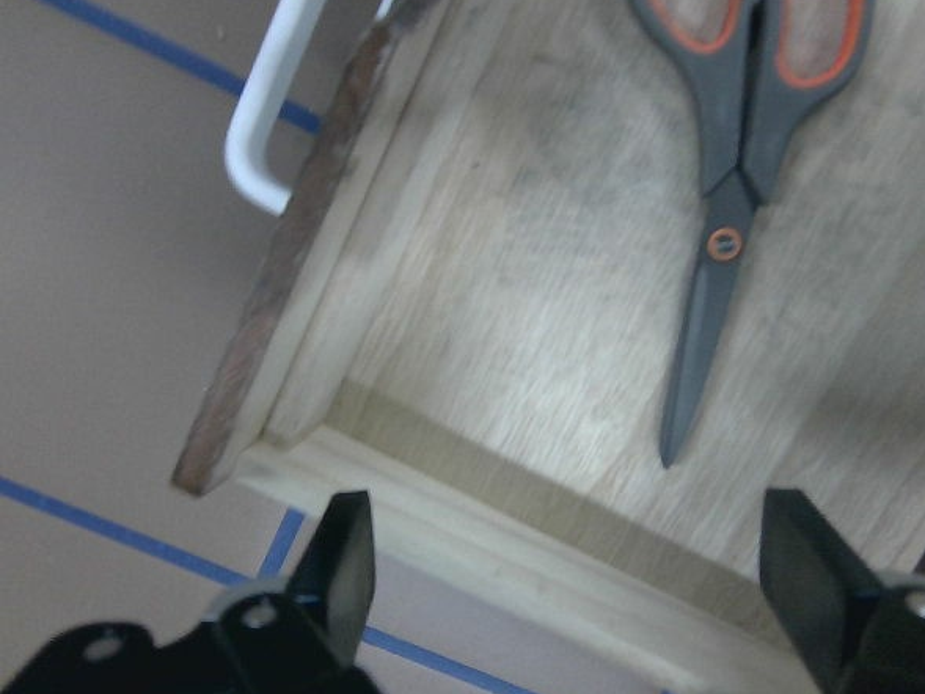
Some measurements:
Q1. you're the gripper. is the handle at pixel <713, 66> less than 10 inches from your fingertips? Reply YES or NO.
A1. YES.

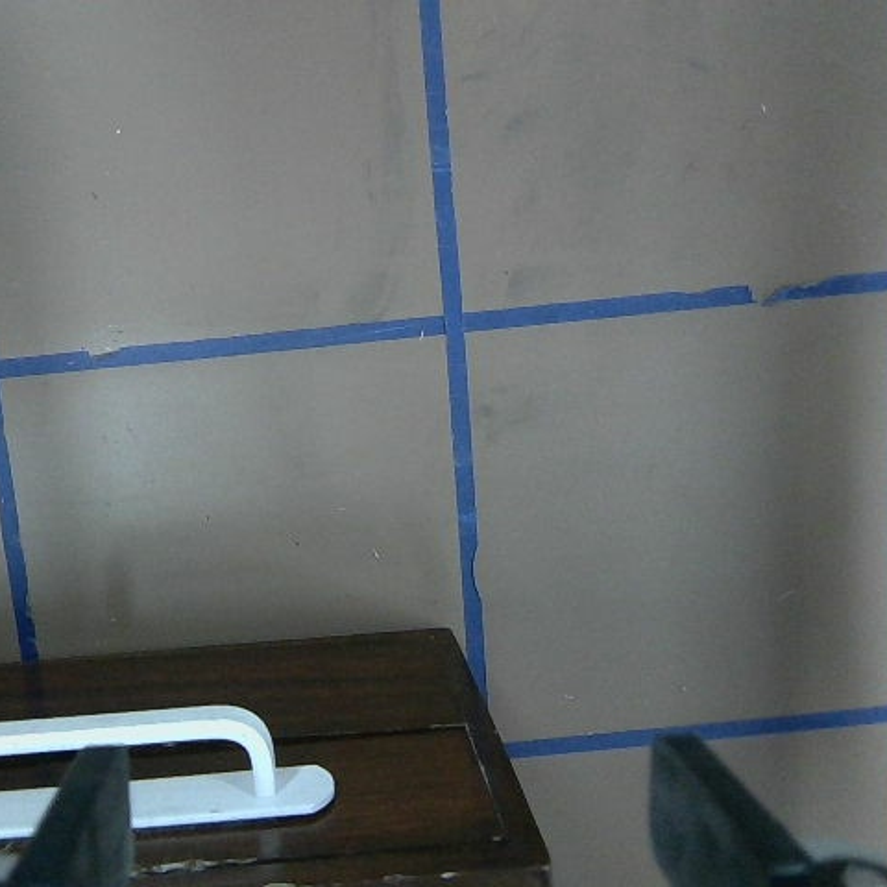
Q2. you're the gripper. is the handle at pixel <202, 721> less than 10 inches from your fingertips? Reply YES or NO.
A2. YES.

